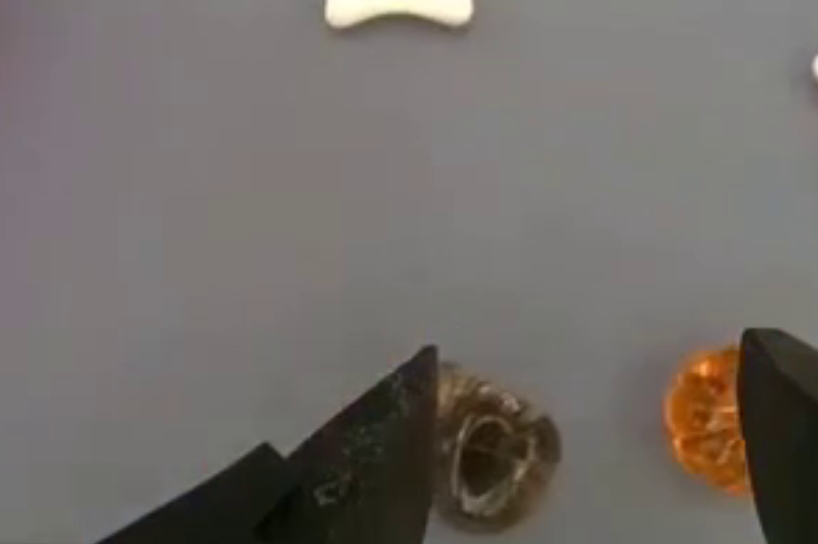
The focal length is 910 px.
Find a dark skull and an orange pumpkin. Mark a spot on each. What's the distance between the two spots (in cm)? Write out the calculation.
Dark skull: pixel (497, 458), depth ~ 13.6 cm
Orange pumpkin: pixel (707, 422), depth ~ 14.4 cm
Offset across the image ~ 3.4 cm
Depth offset = 14.4 - 13.6 = 0.8 cm
Straight-line distance = sqrt(offset across the image**2 + depth offset**2) = sqrt(3.4**2 + 0.8**2) = 3.5 cm
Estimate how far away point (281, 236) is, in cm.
14.7
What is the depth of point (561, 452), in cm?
14.2
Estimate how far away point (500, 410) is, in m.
0.138
